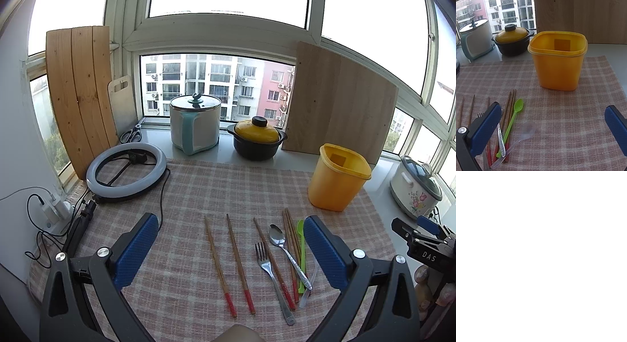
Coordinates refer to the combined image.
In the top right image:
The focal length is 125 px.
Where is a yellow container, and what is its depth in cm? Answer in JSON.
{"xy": [558, 67], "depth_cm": 29.9}
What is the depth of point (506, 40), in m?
0.478
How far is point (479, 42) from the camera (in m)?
0.506
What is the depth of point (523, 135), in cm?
26.1
